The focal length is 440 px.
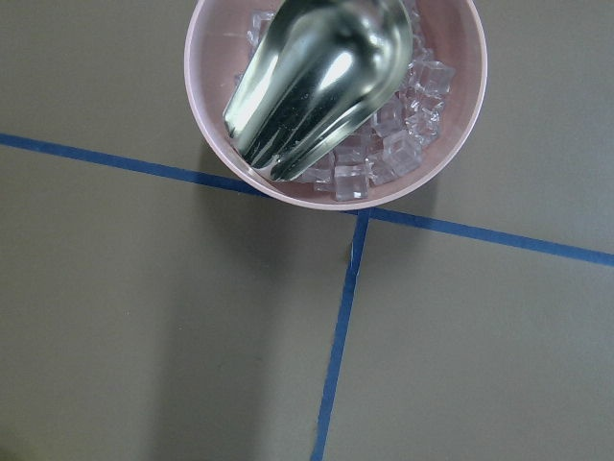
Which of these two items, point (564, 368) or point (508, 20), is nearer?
point (564, 368)

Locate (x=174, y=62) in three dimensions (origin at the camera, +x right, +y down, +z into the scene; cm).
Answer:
(-11.9, -14.8, 39.5)

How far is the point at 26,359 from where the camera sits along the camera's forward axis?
0.375m

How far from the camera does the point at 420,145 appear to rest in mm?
333

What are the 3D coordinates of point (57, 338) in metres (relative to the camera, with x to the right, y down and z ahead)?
(-0.213, 0.093, 0.376)

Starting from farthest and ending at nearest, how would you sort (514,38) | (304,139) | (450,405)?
(514,38) > (450,405) > (304,139)

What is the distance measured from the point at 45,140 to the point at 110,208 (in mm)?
86

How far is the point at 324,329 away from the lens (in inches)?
14.77

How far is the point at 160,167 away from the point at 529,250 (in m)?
0.326

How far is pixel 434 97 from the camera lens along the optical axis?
1.110 ft

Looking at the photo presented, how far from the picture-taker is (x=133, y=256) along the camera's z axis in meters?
0.382

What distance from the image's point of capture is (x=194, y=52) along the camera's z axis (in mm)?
303

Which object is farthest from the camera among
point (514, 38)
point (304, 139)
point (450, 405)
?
point (514, 38)

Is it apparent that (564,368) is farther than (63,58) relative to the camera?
No

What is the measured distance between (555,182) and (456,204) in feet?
0.292

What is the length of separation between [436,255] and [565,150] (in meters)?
0.147

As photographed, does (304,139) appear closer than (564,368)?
Yes

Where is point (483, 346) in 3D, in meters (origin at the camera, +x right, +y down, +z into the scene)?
(0.147, 0.099, 0.373)

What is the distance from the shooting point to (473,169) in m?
0.386

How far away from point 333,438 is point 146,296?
0.647 ft

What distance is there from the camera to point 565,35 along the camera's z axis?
39.5 cm

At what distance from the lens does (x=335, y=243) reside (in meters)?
0.381

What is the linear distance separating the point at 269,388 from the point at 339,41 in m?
0.276
